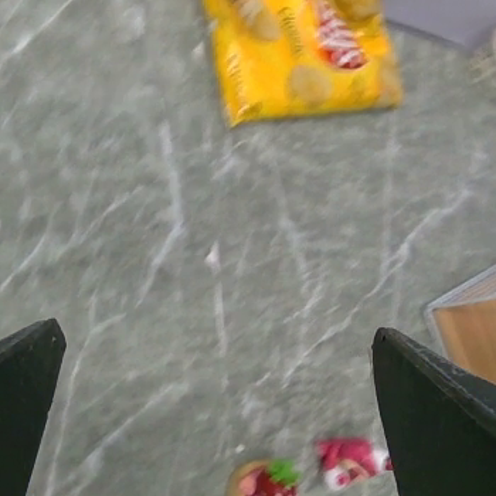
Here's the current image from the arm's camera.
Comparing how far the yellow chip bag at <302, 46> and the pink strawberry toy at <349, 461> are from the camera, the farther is the yellow chip bag.
